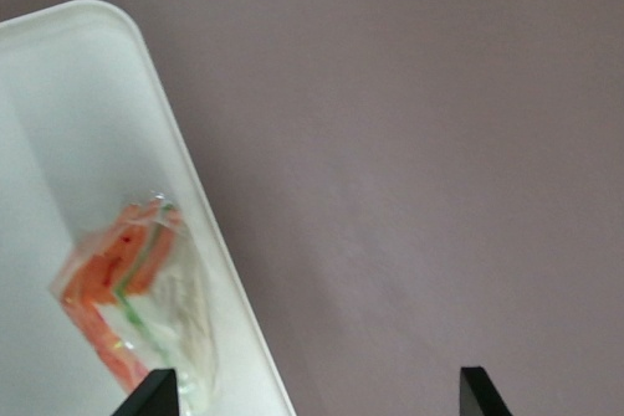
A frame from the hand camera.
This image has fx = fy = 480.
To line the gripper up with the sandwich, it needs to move ten centimetres to the left.
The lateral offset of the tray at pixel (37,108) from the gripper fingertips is twenty centimetres to the left.
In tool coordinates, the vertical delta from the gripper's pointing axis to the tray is ten centimetres up.
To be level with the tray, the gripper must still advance seventeen centimetres.
